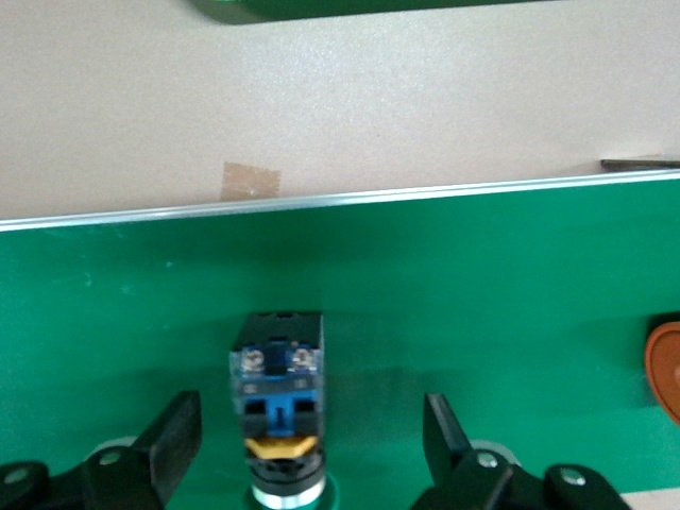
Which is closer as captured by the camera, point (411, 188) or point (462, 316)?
point (462, 316)

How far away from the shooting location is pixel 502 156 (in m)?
0.219

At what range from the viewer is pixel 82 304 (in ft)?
0.504

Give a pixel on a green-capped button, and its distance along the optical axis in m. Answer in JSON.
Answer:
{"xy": [277, 409], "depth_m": 0.133}

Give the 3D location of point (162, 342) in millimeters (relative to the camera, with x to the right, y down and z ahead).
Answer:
(-70, 33, 159)

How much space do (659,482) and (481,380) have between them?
10.6 centimetres

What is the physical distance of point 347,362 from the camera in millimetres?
166

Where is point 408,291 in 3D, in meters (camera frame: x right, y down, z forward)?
(0.026, 0.014, 0.160)

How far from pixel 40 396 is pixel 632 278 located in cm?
24.2

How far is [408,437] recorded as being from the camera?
17.6 centimetres

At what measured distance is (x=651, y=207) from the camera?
0.515 ft

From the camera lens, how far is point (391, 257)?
15.6cm

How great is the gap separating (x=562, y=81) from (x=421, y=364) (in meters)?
0.163

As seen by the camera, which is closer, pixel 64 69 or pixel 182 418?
pixel 182 418

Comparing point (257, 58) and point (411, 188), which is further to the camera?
point (411, 188)

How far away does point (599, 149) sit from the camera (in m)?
0.221

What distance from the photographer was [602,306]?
16.6cm

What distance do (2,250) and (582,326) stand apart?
0.737ft
